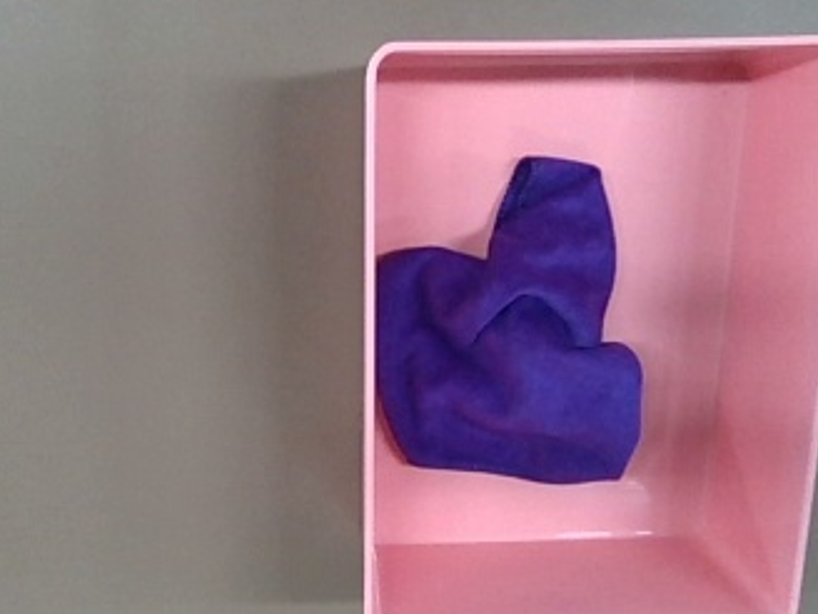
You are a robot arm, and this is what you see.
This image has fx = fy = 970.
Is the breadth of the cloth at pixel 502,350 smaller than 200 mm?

yes

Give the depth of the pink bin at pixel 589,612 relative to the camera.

551 mm

